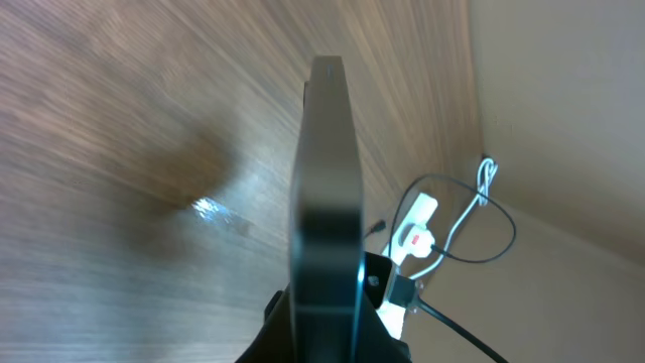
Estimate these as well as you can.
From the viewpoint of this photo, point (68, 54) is 6.5 in away.
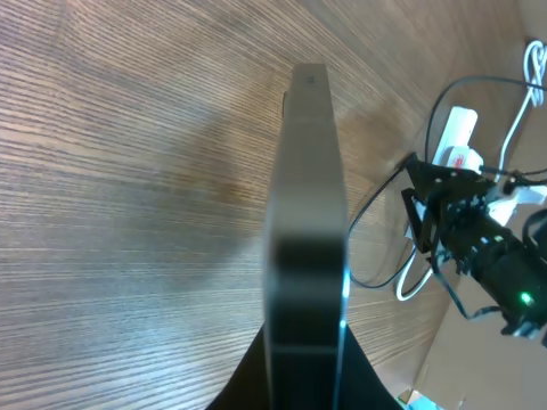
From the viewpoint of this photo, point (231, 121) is 10.5 in away.
